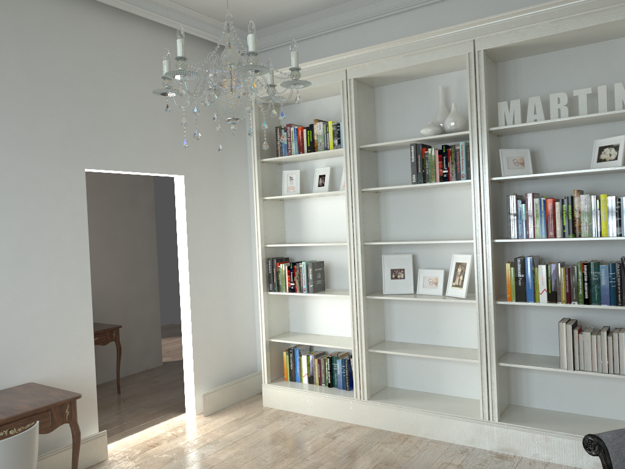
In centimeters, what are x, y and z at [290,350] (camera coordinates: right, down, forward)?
(-19, 100, 468)

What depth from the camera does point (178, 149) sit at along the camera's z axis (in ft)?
14.6

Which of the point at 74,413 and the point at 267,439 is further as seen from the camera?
the point at 267,439

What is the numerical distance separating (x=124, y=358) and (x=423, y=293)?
11.5 feet

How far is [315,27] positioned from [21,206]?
2.75 meters

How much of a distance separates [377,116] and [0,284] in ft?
9.62

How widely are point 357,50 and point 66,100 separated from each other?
206 cm

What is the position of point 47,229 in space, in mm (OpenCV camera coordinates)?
(-1720, -30, 3511)

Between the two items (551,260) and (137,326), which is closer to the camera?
(551,260)

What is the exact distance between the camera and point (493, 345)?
355cm

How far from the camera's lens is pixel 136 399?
5039 mm

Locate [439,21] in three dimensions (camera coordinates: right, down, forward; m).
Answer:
(0.95, -1.59, 4.06)

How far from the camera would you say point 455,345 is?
408 centimetres

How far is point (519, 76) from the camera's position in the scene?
375cm

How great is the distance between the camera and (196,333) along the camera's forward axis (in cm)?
455

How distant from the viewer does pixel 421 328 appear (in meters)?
4.24

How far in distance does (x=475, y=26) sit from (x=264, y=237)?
234 cm

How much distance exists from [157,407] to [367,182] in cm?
270

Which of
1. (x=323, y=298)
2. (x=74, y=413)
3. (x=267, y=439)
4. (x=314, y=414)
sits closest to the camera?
(x=74, y=413)

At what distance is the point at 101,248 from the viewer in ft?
18.6

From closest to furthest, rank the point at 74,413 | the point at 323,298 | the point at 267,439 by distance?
the point at 74,413 < the point at 267,439 < the point at 323,298

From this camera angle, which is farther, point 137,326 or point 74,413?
point 137,326

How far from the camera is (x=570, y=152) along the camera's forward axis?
3587 mm
